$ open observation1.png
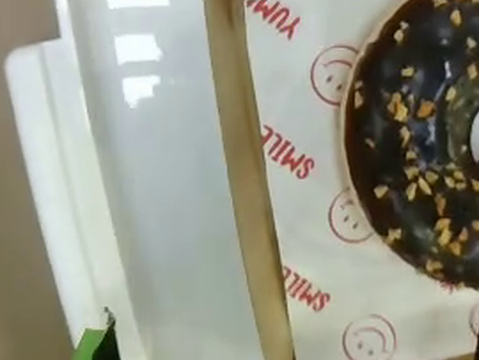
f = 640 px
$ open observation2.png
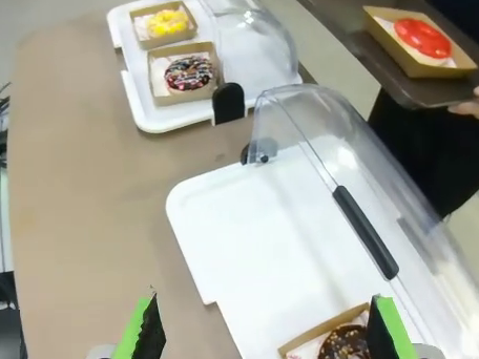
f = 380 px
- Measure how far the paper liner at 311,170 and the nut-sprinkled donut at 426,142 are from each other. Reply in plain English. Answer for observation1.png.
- I get 4.1cm.
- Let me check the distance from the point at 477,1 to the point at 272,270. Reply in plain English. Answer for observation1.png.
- Looks like 10.0cm.
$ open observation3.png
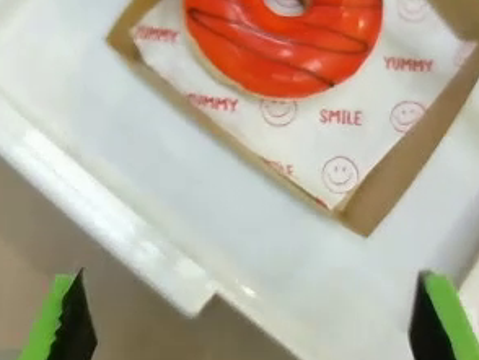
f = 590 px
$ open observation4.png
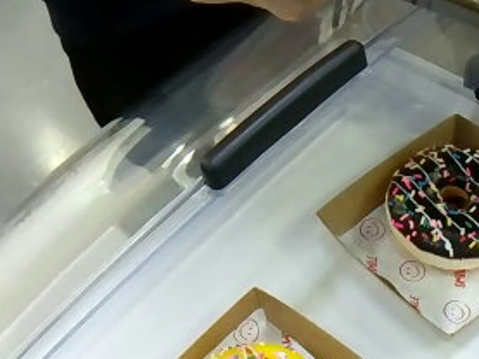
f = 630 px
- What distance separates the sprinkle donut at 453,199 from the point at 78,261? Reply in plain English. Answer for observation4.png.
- Approximately 26.3cm.
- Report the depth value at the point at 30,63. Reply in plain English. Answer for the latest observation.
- 243.8cm from the camera.
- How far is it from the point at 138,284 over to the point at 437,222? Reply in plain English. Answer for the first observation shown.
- Estimated: 8.9cm.
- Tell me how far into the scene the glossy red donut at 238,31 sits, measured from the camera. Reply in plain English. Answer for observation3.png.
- I'd say 24.2cm.
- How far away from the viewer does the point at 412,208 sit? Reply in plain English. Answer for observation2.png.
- About 35.3cm.
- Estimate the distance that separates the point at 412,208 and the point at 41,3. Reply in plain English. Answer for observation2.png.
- That's roughly 327.3cm.
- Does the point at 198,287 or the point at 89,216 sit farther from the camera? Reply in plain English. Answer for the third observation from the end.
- Looks like the point at 89,216.
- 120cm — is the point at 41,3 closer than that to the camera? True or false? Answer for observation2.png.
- false
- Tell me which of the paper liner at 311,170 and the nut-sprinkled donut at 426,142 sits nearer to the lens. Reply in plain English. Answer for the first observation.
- The nut-sprinkled donut, it seems.
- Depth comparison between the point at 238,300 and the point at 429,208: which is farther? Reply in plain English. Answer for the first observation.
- The point at 238,300 is further.
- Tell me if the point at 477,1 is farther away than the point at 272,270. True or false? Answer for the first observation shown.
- false
